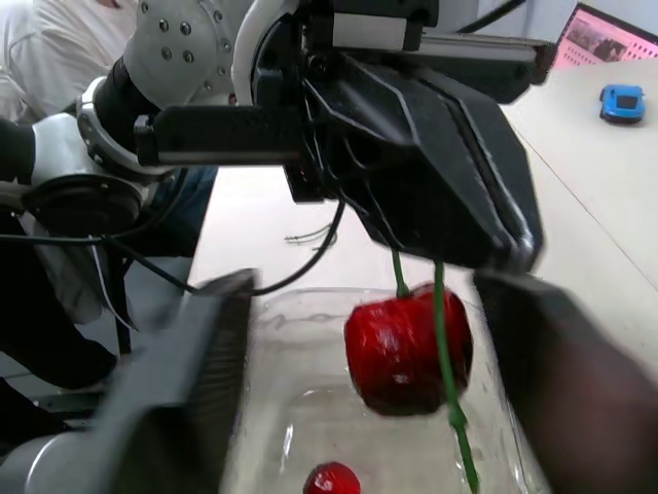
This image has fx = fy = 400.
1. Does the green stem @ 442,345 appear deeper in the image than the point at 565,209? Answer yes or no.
no
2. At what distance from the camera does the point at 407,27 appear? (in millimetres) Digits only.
100
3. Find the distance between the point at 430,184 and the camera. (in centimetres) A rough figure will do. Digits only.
6
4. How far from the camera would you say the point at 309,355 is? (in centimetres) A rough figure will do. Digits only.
30
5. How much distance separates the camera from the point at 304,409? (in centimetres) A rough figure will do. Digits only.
28
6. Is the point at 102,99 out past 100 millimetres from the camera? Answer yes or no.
yes
